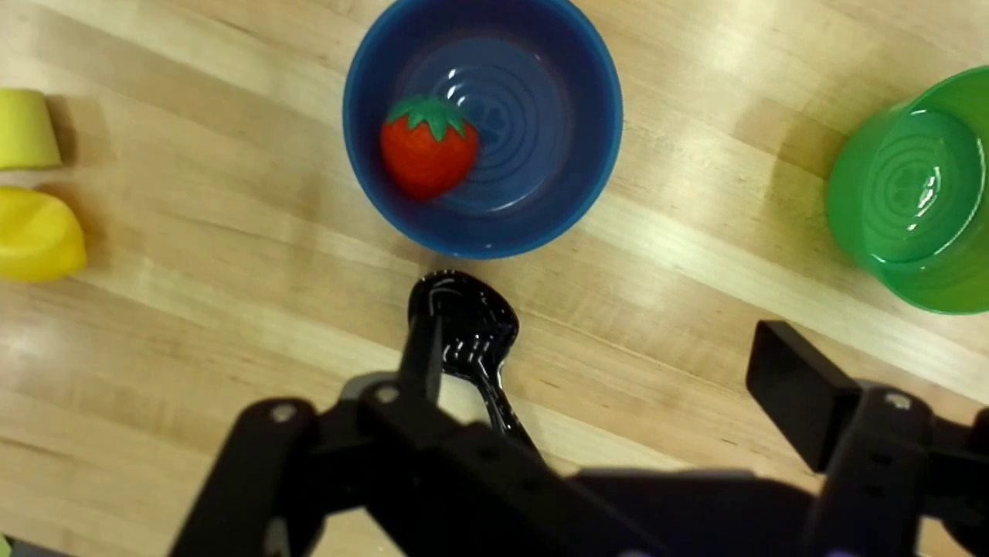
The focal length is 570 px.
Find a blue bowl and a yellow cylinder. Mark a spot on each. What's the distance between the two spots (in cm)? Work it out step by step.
Blue bowl: pixel (534, 132), depth: about 28.6 cm
Yellow cylinder: pixel (28, 128), depth: about 27.7 cm
Gap across the image: about 24.8 cm
Depth gap = 28.6 - 27.7 = 0.9 cm
Distance = sqrt(gap across the image^2 + depth gap^2) = sqrt(24.8^2 + 0.9^2) = 24.8 cm
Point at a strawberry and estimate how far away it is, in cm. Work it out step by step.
Location: (429, 158)
Edge pixels: (394, 105), (458, 184)
Size in the image = sqrt((458 - 394)^2 + (184 - 105)^2) = 102 px
True size: about 4.7 cm
Distance from the camera = focal length * true size / size in the image = 570 * 4.7 / 102 = 26.3 cm
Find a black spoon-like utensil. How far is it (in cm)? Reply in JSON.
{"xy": [470, 316], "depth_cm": 30.3}
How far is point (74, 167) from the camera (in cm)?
30.6
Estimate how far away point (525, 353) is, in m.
0.337
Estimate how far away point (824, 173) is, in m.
0.318
